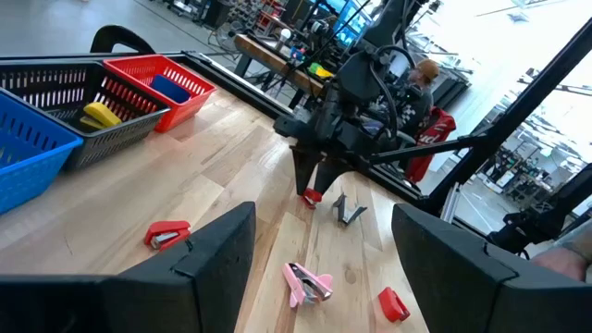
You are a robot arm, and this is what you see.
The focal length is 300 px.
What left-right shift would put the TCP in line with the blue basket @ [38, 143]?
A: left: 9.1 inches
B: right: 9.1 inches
A
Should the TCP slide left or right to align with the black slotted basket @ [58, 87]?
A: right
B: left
B
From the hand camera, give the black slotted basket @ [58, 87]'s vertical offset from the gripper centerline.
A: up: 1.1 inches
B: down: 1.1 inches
A
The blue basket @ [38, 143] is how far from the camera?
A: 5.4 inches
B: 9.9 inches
B
